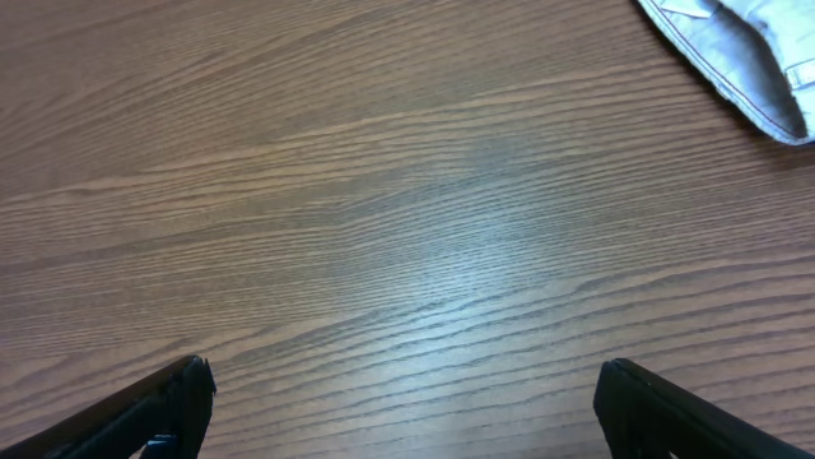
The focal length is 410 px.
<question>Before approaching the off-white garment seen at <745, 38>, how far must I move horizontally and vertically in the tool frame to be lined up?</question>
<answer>22.9cm to the right, then 7.2cm up</answer>
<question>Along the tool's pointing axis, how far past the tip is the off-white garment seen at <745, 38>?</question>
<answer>23.4cm</answer>
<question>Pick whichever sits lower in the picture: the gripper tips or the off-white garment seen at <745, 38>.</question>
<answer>the gripper tips</answer>
